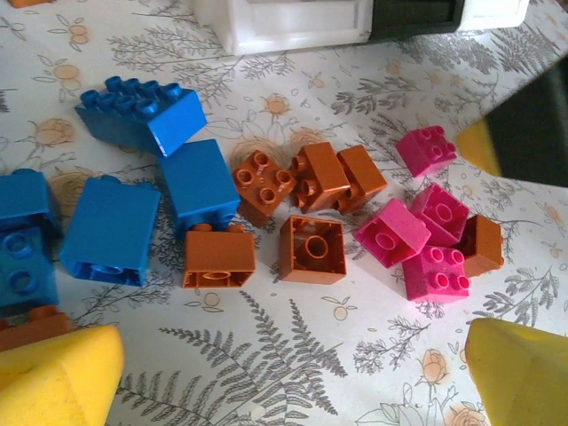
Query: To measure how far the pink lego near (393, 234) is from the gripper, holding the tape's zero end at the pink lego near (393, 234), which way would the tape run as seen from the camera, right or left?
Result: Left
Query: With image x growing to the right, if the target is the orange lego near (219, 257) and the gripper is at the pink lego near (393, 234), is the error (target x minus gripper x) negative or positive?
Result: Negative
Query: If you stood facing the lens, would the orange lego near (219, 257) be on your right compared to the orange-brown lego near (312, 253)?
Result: Yes
